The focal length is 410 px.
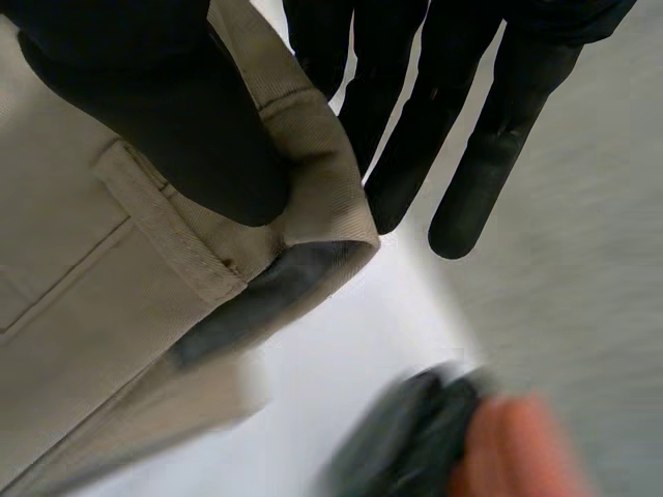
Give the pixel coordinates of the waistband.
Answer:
(301, 198)

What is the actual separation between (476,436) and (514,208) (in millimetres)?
386

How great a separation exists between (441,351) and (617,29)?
447mm

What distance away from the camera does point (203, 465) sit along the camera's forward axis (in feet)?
0.80

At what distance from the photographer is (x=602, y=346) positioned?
22.77 inches

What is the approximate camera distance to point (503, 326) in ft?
2.12

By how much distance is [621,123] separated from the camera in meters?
0.51

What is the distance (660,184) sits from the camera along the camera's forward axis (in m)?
0.50

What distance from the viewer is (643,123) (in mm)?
495

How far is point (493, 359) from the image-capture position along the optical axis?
0.65m

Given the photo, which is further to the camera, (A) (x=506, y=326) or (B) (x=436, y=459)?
(A) (x=506, y=326)

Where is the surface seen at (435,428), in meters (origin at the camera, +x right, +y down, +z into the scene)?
(0.085, 0.144, 0.320)

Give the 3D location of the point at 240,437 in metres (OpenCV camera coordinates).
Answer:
(-0.058, 0.127, 0.269)

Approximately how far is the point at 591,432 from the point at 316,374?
1.711ft

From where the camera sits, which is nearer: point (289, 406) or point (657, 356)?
point (289, 406)

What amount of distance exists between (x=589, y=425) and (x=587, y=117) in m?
0.45

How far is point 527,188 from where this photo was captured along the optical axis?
0.58 metres

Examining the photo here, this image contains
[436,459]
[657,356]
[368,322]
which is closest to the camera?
[436,459]
